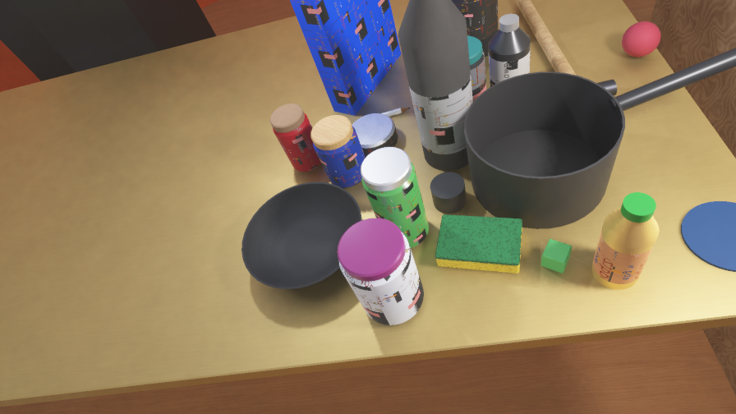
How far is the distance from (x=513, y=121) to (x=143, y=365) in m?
0.68

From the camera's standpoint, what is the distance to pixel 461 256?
0.61 meters

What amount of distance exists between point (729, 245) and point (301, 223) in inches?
23.01

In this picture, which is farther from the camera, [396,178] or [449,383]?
[449,383]

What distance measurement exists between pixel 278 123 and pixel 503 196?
0.37m

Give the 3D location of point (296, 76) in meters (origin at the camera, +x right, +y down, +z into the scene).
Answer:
(-0.157, -0.288, 1.008)

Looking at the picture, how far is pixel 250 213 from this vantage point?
794 millimetres

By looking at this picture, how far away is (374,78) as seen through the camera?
90.0cm

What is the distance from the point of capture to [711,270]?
1.807 ft

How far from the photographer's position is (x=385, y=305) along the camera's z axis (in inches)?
21.91

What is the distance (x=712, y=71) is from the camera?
56.8 centimetres

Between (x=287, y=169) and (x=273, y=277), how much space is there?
236 millimetres

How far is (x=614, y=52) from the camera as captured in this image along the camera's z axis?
813mm

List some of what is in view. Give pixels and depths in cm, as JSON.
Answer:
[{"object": "cylinder", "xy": [448, 192], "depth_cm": 66.9}, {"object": "bottle", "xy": [626, 242], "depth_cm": 48.9}, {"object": "jar", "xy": [395, 192], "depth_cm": 56.8}]

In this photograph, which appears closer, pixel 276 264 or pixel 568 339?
pixel 568 339

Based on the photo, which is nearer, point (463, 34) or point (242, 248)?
point (463, 34)

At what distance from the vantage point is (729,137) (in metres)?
0.98

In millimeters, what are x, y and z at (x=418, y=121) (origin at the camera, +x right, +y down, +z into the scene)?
(77, -129, 693)
